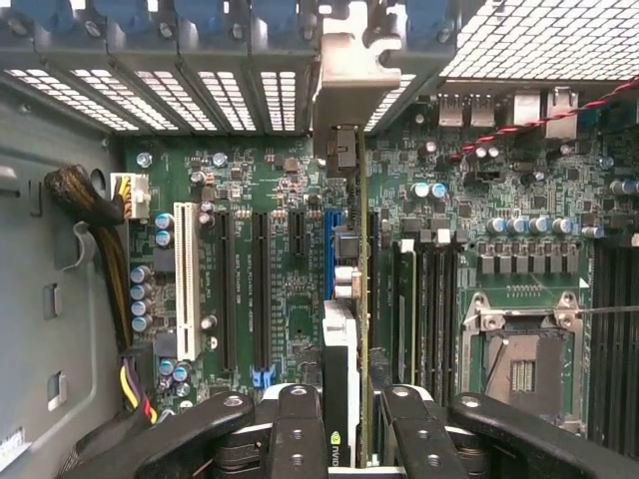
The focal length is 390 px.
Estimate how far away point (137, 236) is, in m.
0.223
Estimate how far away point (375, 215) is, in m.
0.220
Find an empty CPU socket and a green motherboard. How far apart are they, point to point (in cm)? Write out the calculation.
Empty CPU socket: pixel (519, 364), depth ≈ 23.9 cm
Green motherboard: pixel (260, 249), depth ≈ 22.0 cm
Gap across the image ≈ 17.1 cm
Depth gap = 23.9 - 22.0 = 1.9 cm
Straight-line distance = sqrt(gap across the image^2 + depth gap^2) = sqrt(17.1^2 + 1.9^2) = 17.2 cm
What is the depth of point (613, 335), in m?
0.237
